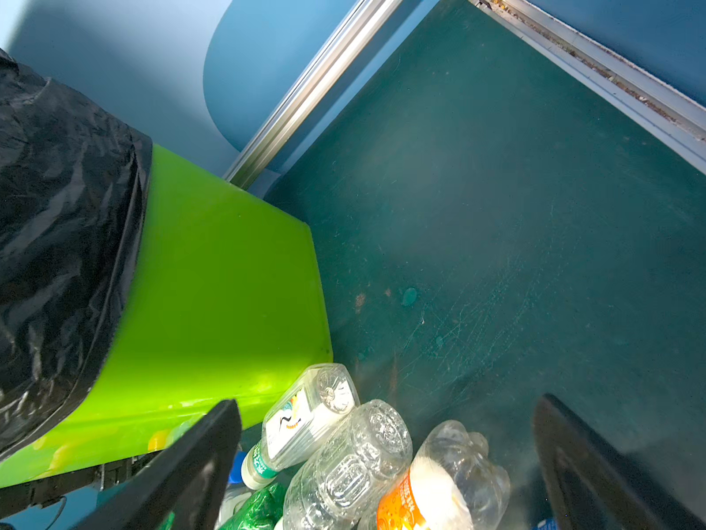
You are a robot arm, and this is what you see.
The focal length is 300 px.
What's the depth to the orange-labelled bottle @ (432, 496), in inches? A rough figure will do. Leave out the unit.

8

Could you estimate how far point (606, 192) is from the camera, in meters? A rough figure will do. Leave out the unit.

0.21

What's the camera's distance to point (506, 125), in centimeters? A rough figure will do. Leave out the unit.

28

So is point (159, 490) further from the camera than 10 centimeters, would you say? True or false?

False

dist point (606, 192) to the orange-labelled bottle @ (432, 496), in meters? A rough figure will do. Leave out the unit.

0.24

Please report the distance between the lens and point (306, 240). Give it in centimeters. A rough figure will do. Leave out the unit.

42

